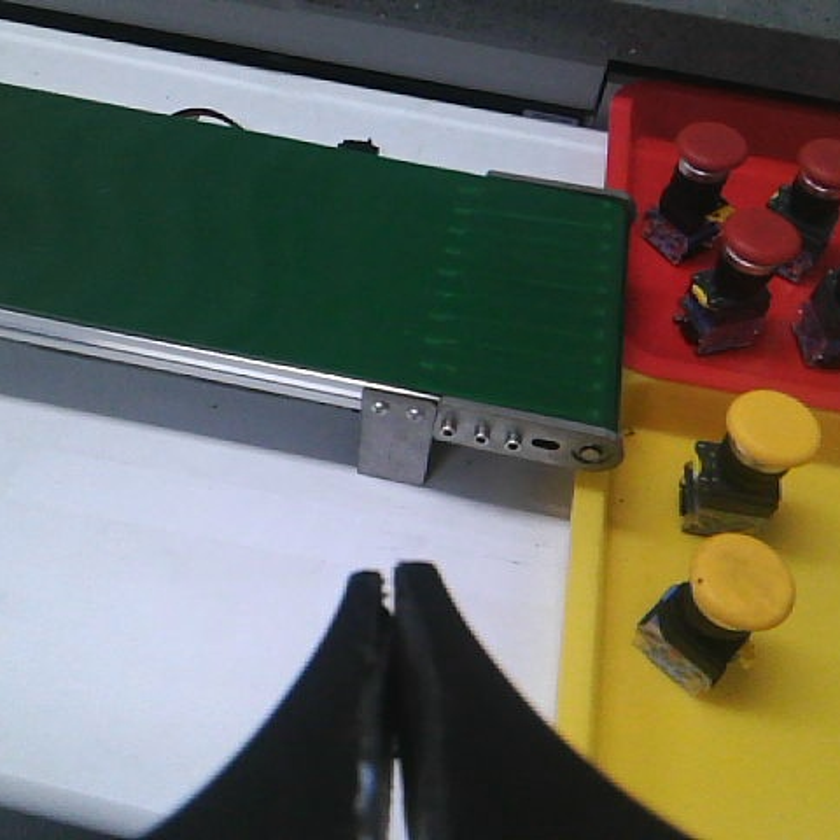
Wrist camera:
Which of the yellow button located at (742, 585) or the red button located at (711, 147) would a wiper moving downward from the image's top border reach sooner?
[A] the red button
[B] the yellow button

[A] the red button

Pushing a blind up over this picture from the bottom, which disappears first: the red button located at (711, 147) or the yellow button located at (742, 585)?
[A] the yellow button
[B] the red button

[A] the yellow button

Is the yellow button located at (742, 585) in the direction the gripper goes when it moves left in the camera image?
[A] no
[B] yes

[A] no

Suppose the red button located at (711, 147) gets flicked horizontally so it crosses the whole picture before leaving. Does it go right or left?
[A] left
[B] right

[A] left

